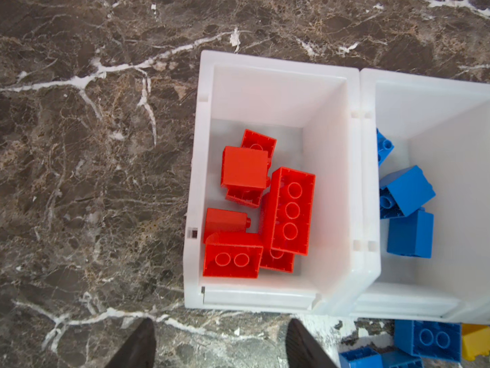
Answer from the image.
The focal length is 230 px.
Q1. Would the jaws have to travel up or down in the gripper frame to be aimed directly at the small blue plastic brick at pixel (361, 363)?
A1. In the gripper's own frame, pointing straight at the small blue plastic brick at pixel (361, 363) requires the gripper to move down.

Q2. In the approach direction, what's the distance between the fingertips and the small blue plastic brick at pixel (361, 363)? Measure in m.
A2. Roughly 0.058 metres.

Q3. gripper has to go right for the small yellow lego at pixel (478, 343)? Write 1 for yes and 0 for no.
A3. 1

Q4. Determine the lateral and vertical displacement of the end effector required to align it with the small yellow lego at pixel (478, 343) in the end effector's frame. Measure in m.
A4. To center the small yellow lego at pixel (478, 343) on the tool axis, the gripper moves 0.245 metres right and 0.119 metres down.

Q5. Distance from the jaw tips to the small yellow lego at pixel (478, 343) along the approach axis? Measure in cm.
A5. Something like 7.1 centimetres.

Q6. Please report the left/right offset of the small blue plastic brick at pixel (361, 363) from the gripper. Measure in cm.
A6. For the small blue plastic brick at pixel (361, 363): 12.9 centimetres right.

